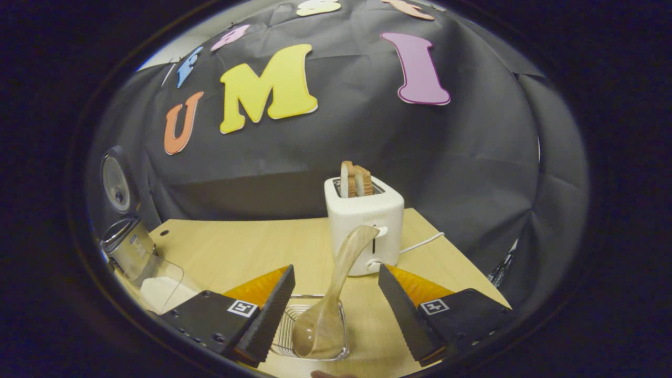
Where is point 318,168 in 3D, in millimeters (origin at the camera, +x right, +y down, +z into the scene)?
(-36, -111, 454)

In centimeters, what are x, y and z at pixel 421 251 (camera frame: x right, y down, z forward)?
(19.1, 11.3, 32.1)

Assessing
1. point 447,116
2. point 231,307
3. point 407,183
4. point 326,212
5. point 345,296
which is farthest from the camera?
point 326,212

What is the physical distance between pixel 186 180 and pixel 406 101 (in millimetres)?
865

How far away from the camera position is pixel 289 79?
0.350 metres

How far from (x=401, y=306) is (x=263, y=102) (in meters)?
0.569

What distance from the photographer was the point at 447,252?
30.1 centimetres

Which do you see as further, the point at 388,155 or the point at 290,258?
the point at 388,155

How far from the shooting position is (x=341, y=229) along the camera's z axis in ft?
0.810

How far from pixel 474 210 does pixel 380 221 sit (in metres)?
0.421

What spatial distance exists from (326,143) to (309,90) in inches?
7.12

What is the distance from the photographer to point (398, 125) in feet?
1.204

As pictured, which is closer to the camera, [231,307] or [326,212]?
[231,307]

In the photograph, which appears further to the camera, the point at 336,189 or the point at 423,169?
the point at 423,169

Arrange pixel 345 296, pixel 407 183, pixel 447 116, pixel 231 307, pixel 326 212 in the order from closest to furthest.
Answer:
pixel 231 307
pixel 345 296
pixel 447 116
pixel 407 183
pixel 326 212

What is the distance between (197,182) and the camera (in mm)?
535

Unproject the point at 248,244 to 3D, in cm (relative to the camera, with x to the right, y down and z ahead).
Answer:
(-22.9, 12.4, 42.2)

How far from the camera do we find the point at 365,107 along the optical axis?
35.4cm

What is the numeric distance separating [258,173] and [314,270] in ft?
1.169

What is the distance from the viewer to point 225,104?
1.340 ft

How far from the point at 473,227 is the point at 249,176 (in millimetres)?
753

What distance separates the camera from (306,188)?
491 millimetres

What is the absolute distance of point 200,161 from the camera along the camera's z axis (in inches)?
19.70
